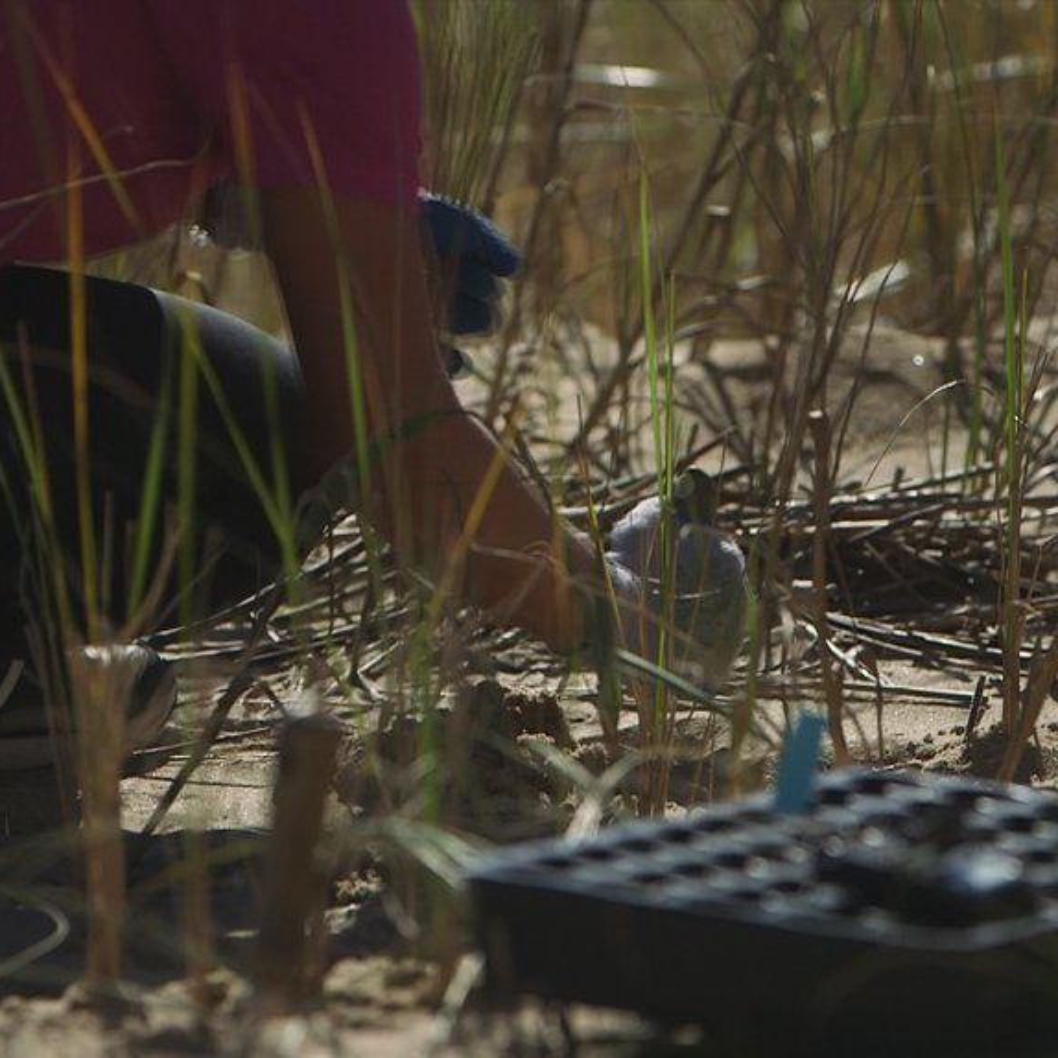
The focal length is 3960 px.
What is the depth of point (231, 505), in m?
2.640
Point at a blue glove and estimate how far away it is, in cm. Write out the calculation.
Location: (684, 587)
Opposite edges: (673, 480), (705, 690)
Apparent size = √((705 - 673)² + (690 - 480)²) = 212 px
True size ≈ 13.9 cm
Distance = focal length · true size / apparent size = 3960 · 13.9 / 212 = 259.6 cm
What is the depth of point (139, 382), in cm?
257.3
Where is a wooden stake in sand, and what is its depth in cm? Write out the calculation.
Location: (297, 861)
Opposite edges: (282, 1007), (312, 706)
Apparent size = √((312 - 282)² + (1007 - 706)²) = 302 px
True size ≈ 15.0 cm
Distance = focal length · true size / apparent size = 3960 · 15.0 / 302 = 196.7 cm
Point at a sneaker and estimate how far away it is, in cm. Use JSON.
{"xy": [17, 716], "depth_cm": 263.2}
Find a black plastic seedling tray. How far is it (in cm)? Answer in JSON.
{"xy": [900, 911], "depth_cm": 189.2}
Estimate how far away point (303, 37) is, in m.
2.346
